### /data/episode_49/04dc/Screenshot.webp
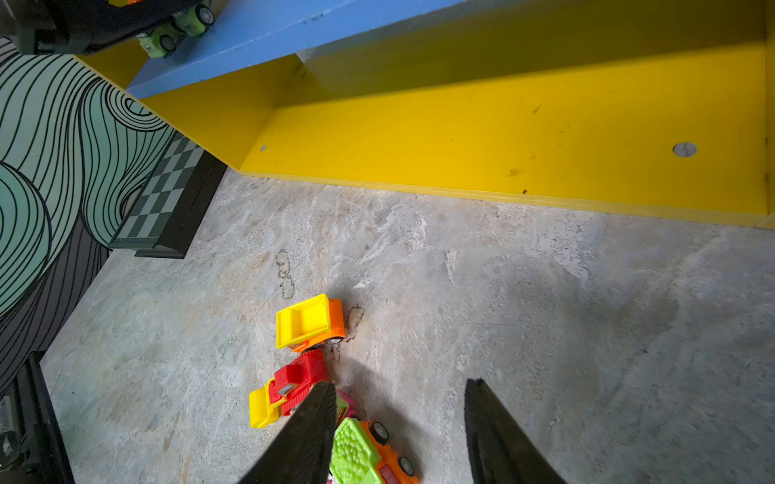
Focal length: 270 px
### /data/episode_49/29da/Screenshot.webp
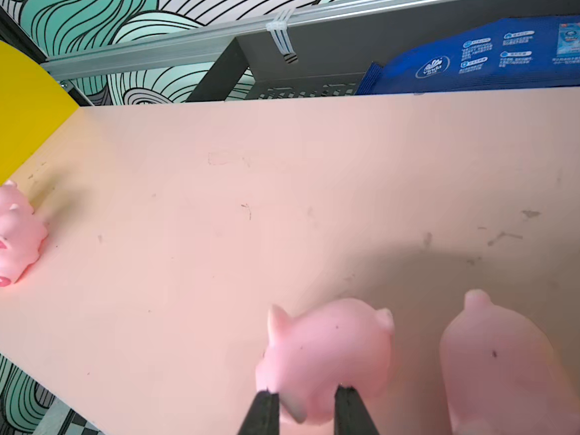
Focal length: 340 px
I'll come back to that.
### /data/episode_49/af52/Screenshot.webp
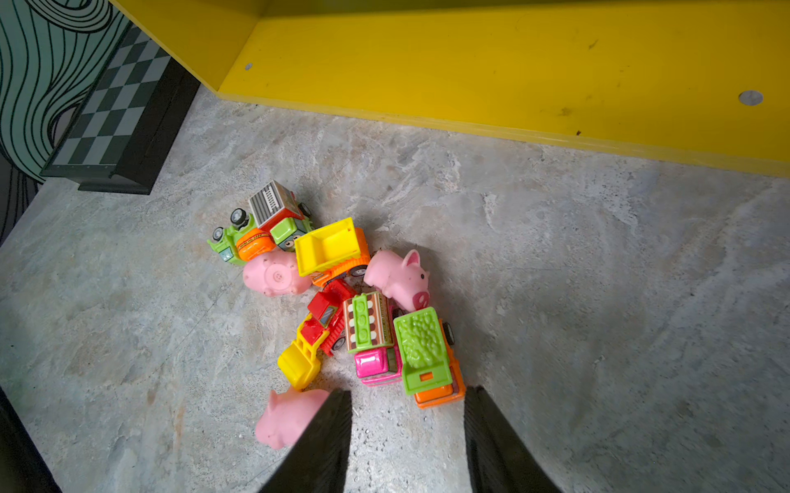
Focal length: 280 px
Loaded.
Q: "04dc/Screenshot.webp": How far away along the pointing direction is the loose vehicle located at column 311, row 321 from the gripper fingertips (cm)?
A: That'd be 9.3 cm.
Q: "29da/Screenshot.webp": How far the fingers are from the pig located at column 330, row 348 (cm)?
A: Estimated at 1.7 cm.
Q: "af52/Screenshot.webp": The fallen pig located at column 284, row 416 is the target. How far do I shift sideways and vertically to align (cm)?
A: The move is 6.9 cm left and 6.8 cm down.
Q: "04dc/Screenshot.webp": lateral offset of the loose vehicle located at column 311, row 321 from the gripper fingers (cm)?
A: 6.3 cm left.
